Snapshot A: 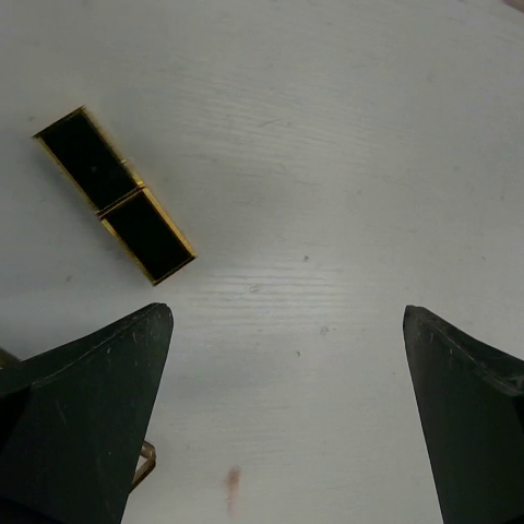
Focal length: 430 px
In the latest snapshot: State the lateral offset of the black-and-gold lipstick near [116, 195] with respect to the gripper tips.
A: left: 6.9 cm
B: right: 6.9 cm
A
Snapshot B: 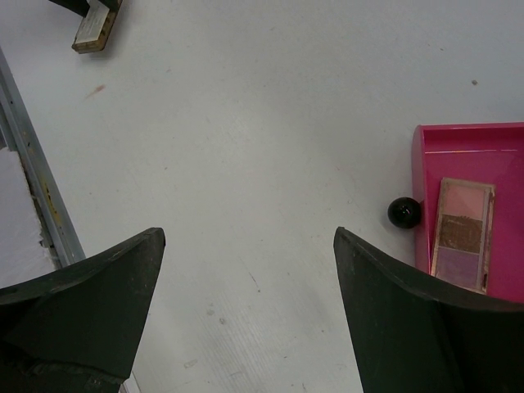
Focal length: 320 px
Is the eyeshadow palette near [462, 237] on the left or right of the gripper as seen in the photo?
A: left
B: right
B
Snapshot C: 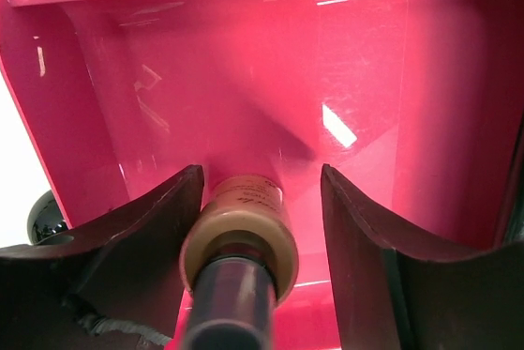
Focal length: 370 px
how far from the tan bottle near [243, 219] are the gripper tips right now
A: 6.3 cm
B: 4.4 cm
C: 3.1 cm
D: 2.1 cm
B
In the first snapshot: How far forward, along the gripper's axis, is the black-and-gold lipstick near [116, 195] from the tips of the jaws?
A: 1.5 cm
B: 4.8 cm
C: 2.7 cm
B
